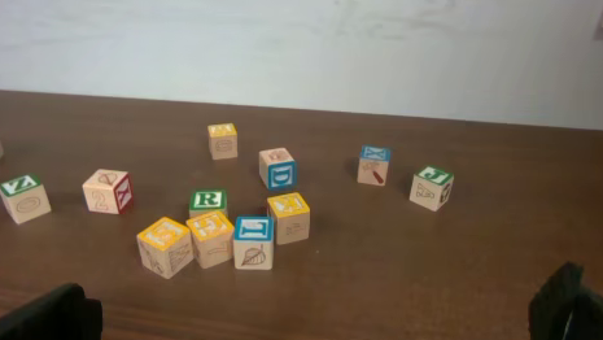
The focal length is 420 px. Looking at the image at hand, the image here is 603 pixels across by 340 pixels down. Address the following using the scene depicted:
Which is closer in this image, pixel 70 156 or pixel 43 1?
pixel 70 156

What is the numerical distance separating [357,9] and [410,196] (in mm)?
266

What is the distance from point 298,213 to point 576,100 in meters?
0.465

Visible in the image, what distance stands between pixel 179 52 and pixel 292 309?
0.435 m

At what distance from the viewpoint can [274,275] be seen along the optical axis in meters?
0.339

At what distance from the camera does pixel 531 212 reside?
1.396 feet

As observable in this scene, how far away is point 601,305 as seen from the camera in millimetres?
77

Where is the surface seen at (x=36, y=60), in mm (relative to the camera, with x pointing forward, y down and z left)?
(631, -168, 406)

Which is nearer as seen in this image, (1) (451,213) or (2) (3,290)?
(2) (3,290)

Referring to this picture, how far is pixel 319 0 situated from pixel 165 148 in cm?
27.6

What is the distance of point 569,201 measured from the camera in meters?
0.444

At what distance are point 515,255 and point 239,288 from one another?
0.783 ft

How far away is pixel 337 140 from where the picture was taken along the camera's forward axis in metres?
0.548

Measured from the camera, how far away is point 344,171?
48.0cm

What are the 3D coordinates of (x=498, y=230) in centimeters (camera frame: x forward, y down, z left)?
(39.9, 5.7, -18.5)

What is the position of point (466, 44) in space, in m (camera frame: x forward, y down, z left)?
(0.558, -0.167, -0.220)

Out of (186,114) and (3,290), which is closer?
(3,290)

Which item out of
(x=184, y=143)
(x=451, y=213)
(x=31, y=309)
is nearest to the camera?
(x=31, y=309)

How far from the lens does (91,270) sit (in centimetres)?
33.6

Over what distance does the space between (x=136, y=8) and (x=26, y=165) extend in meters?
0.258

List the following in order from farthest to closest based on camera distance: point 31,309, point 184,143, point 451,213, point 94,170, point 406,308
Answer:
point 184,143, point 94,170, point 451,213, point 406,308, point 31,309

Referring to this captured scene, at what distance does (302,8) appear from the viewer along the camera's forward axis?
1.818 feet

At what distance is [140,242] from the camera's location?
329 millimetres
